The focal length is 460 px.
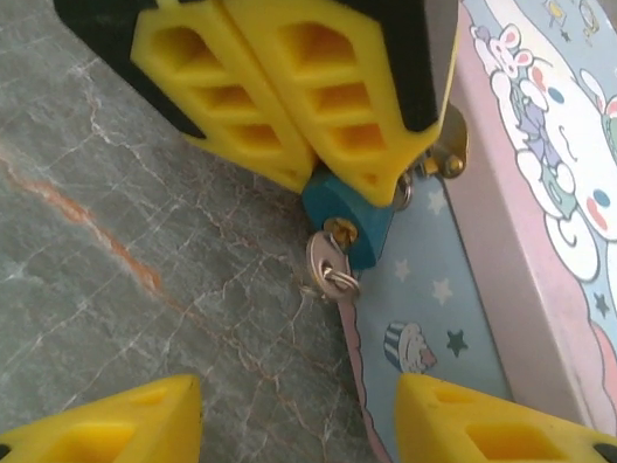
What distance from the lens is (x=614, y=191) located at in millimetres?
140

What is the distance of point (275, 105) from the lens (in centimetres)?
7.8

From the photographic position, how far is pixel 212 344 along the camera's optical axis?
0.498 feet

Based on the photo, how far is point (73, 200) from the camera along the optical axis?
149 millimetres

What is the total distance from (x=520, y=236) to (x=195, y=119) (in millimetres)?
79

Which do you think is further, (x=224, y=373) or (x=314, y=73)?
(x=224, y=373)

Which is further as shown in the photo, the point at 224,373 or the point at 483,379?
the point at 224,373

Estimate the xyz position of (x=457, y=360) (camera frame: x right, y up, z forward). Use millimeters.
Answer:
(38, -33, 118)

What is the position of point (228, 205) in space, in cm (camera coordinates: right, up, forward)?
(-3.1, 1.0, 17.3)

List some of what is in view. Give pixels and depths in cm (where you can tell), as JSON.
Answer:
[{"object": "padlock", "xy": [349, 214], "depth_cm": 9.9}, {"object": "small silver key", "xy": [328, 263]}]

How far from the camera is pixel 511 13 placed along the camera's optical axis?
0.15 m

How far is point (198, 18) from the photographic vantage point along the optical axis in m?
0.06

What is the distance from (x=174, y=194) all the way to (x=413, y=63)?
121mm

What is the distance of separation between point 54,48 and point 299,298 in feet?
0.43

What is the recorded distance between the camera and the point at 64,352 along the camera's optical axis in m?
0.13

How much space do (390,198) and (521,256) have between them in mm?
36

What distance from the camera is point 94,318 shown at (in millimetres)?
139

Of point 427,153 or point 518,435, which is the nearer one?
point 518,435
